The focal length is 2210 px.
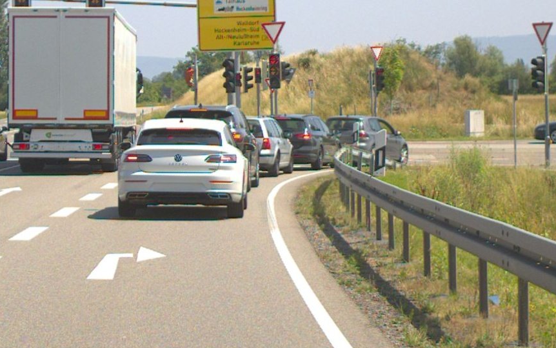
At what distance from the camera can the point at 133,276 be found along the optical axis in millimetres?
20431

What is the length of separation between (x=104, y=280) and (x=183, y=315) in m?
3.47

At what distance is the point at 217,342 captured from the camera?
48.4 ft

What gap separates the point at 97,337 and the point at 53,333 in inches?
18.9

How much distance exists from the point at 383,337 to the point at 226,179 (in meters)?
15.6

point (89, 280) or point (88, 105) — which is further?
point (88, 105)

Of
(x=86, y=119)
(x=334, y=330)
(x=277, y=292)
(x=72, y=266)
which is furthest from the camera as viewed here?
(x=86, y=119)

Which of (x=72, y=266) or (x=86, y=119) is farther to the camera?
(x=86, y=119)

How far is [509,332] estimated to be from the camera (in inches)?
618

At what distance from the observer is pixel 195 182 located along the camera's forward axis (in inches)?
1220

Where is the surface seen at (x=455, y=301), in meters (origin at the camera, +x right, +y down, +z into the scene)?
(1.44, 1.03, 18.12)

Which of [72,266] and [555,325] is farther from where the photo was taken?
[72,266]

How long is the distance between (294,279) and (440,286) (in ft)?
4.60

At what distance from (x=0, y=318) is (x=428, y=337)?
3278 millimetres

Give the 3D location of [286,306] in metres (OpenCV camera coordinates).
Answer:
(0.06, 1.04, 17.52)

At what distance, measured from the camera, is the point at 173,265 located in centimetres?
2182

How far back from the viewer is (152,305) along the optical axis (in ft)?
57.0

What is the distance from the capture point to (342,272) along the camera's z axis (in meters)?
21.3

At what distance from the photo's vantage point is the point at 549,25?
6928 cm

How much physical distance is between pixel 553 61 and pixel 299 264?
4795 centimetres

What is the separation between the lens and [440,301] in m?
18.3

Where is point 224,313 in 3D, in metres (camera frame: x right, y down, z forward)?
(-0.40, 1.05, 16.71)

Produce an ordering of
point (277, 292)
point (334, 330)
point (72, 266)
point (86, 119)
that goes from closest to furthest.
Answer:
point (334, 330), point (277, 292), point (72, 266), point (86, 119)
